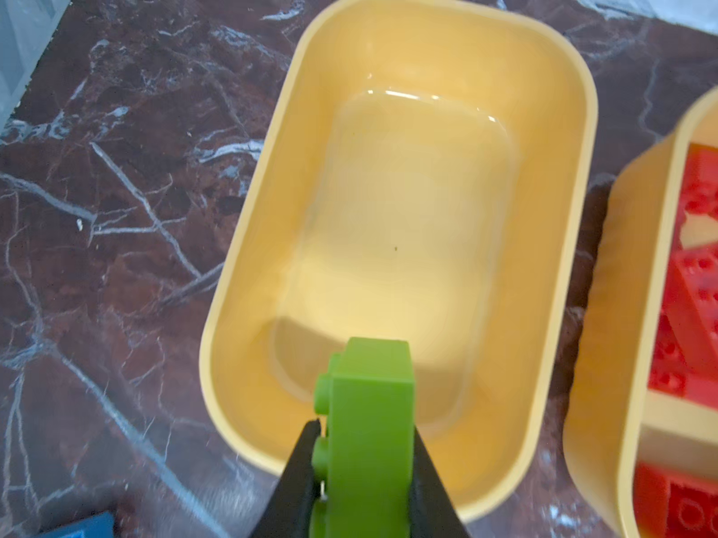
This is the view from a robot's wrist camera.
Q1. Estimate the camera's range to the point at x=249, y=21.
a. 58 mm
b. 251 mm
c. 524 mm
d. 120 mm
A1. b

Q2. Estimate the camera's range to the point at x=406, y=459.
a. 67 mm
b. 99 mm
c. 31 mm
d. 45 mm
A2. a

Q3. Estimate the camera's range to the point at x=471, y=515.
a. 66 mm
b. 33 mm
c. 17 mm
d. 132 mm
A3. d

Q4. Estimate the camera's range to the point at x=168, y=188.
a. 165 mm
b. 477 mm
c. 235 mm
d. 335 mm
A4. c

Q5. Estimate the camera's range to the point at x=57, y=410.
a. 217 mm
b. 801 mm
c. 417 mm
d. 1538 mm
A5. a

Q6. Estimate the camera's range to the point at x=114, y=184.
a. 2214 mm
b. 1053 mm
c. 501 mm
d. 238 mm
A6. d

